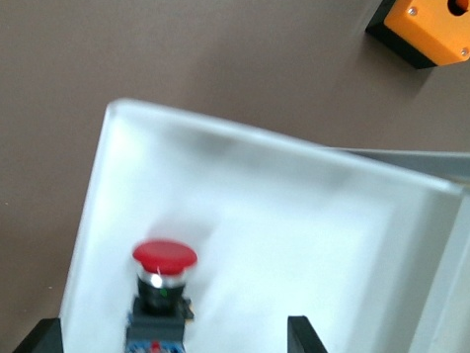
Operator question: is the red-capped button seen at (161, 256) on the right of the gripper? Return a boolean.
false
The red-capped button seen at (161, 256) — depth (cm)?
24
